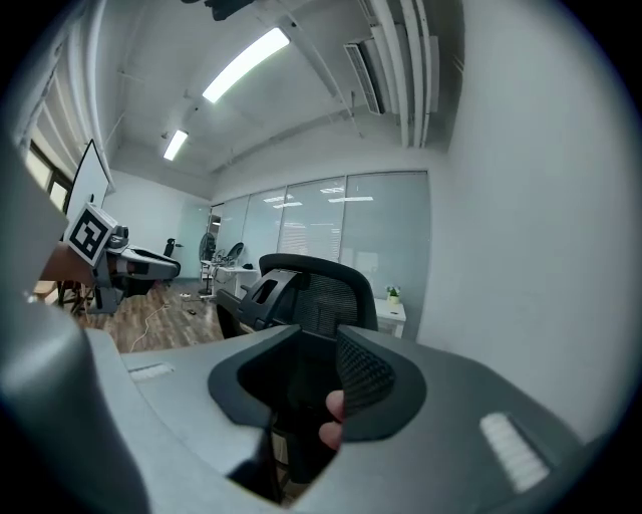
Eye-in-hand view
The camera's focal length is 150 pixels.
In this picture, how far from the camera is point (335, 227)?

2.01 metres.

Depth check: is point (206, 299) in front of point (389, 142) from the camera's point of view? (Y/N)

N.

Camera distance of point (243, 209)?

3.05 metres.

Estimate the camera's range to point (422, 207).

1.51 metres.

